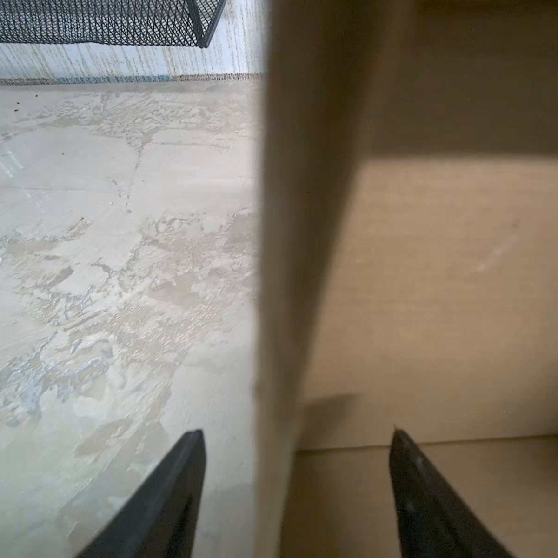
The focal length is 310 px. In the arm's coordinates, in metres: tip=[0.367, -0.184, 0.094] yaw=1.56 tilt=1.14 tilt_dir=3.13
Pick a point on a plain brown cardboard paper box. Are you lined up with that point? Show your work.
Plain brown cardboard paper box: at (541, 171)
Going straight down, the gripper lands at: (291, 482)
Gap right in the image ~ 0.063 m
Gap up in the image ~ 0.048 m
Image right, in the arm's axes = (cos(yaw), sin(yaw)) = (cos(1.56), sin(1.56)) = (0.011, 1.000)
Image up, in the arm's axes = (-sin(yaw), cos(yaw)) = (-1.000, 0.011)
Move = gap right * image right + gap up * image up = 0.063 * (0.011, 1.000) + 0.048 * (-1.000, 0.011) = (-0.047, 0.064) m
New position = tip + move = (0.367, -0.184) + (-0.047, 0.064) = (0.320, -0.120) m
Distance to move = sqrt((-0.047)**2 + 0.064**2) = 0.079 m
Lined up (within 0.02 m)? 0.079 >= 0.02, so no
